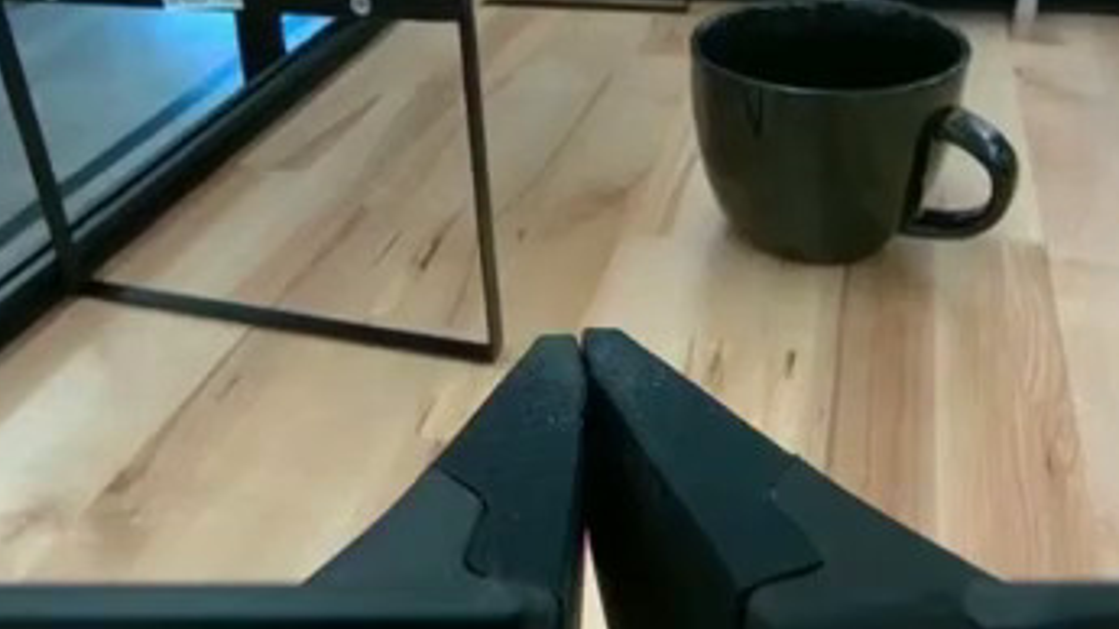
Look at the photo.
Query: Measured from the camera's view, what's the offset of the black mug at pixel (802,196) from the handle at pixel (961,131) in left/right, up/down and forward/back?
Result: left: 56 mm, down: 25 mm, forward: 17 mm
Query: Is the black mug too wide for the jaws at an opening of 70 mm? True or false?
Result: true
